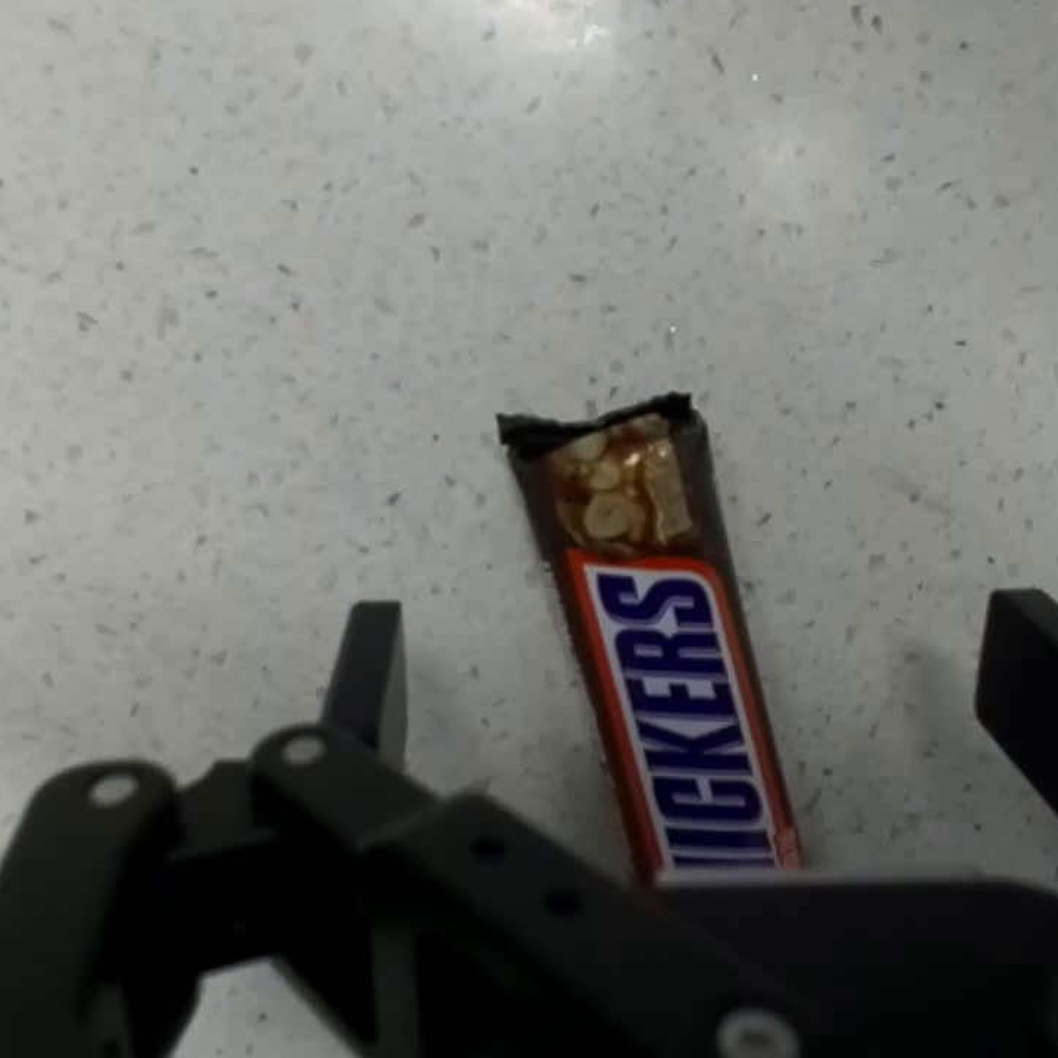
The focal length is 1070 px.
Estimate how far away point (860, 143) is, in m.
0.19
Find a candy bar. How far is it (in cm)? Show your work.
Position in the image: (664, 648)
Opposite edges: (576, 657), (742, 619)
Apparent size = √((742 - 576)² + (657 - 619)²) = 170 px
Physical size ≈ 2.9 cm
Depth = focal length · physical size / apparent size = 1070 · 2.9 / 170 = 18.3 cm
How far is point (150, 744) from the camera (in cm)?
20.8
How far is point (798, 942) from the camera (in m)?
0.09
